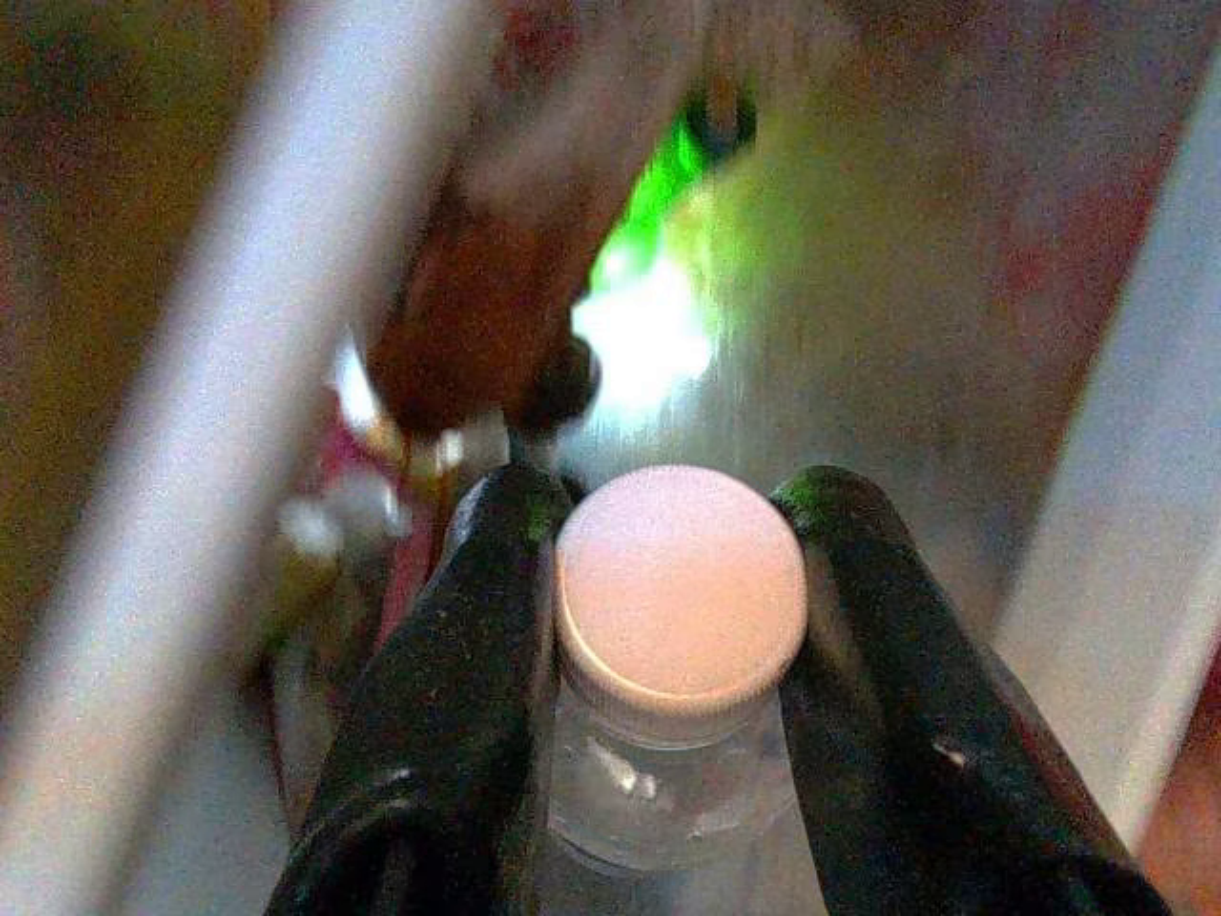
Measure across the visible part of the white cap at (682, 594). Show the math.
Real size ≈ 3.0 cm
Edges: (682, 466), (682, 741)
Apparent size = 741 - 466 = 275 px
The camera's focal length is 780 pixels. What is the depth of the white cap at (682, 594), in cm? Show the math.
Depth = focal length × real size / apparent size = 780 × 3.0 / 275 = 8.5 cm
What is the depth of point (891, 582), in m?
0.072
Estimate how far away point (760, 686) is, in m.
0.076
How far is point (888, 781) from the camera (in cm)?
6.2
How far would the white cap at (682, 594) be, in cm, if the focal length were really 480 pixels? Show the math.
Depth = focal length × real size / apparent size = 480 × 3.0 / 275 = 5.2 cm
